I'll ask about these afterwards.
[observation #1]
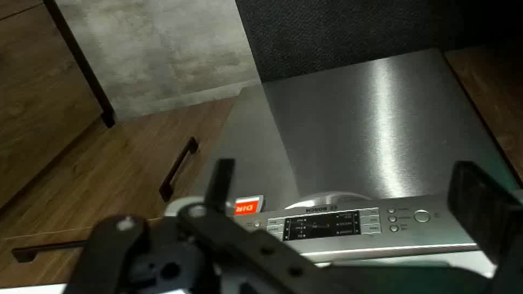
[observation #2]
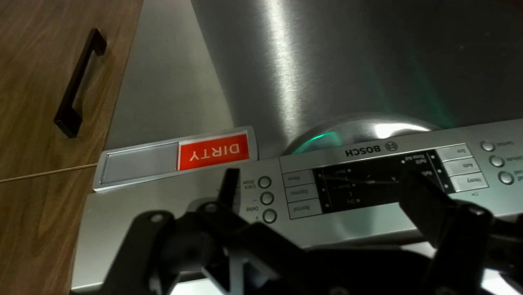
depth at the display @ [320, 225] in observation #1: 62.1 cm
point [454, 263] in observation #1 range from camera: 51.0 cm
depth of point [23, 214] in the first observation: 101.4 cm
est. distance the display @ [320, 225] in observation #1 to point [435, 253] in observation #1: 16.5 cm
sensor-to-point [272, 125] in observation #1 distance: 98.6 cm
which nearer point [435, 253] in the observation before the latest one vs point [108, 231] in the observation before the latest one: point [108, 231] in the observation before the latest one
